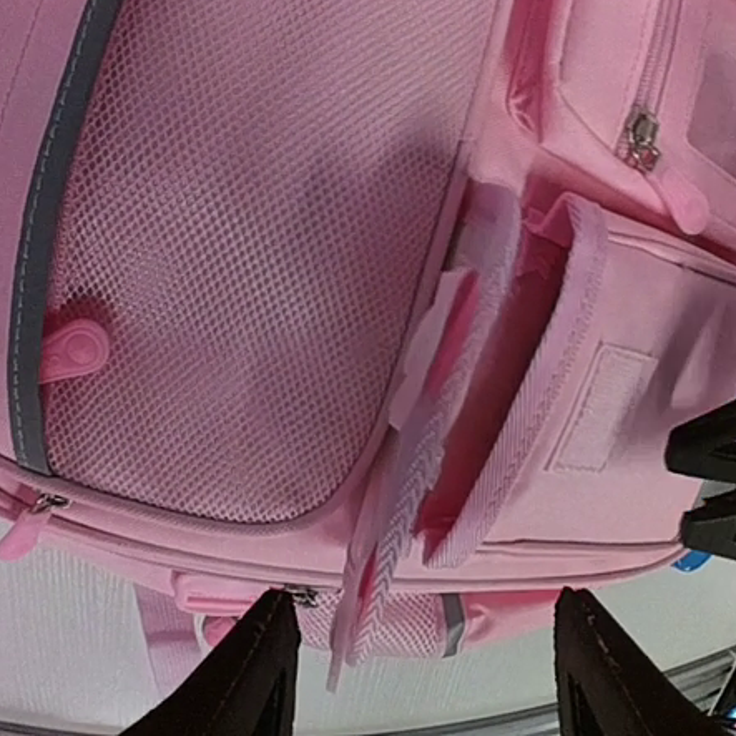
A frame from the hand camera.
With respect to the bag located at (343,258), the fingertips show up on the right side of the frame.
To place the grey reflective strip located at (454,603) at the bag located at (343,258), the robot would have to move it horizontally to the left in the image.
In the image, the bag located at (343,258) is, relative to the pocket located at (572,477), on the left.
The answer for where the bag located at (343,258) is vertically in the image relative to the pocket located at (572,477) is up.
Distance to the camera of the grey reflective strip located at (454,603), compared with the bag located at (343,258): farther.
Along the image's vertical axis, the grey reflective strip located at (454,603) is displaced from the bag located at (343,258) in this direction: down.
